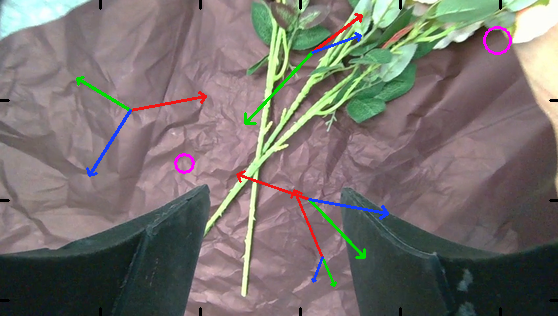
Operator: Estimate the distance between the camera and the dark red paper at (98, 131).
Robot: 0.288 meters
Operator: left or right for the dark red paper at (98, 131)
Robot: Left
